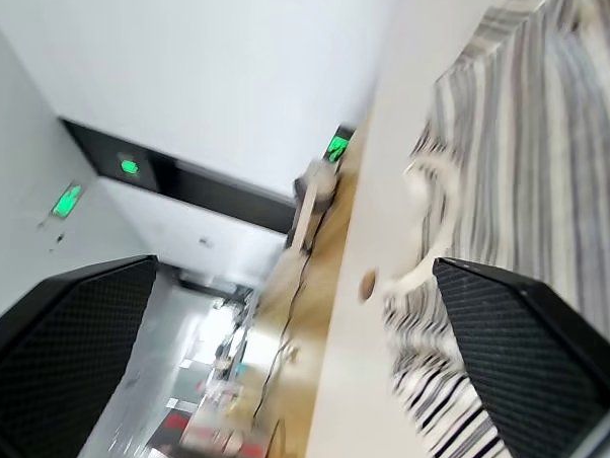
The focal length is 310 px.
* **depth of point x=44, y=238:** 91 inches
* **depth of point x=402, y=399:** 10 inches
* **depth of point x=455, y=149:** 12 inches
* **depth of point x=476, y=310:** 3 inches
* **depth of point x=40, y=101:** 82 inches
